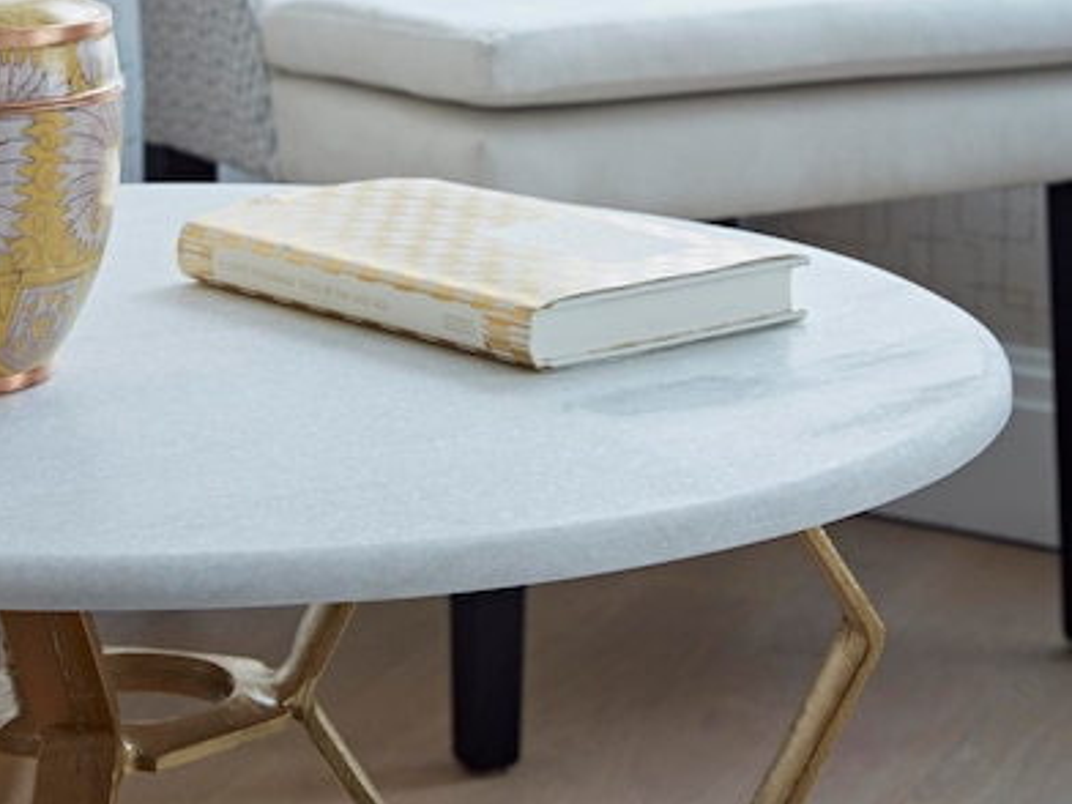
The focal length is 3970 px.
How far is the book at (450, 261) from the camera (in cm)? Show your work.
Edge pixels: (188, 221), (794, 320)
Physical size ≈ 26.7 cm
Size in the image = √((794 − 188)² + (320 − 221)²) = 614 px
Depth = focal length × physical size / size in the image = 3970 × 26.7 / 614 = 172.6 cm
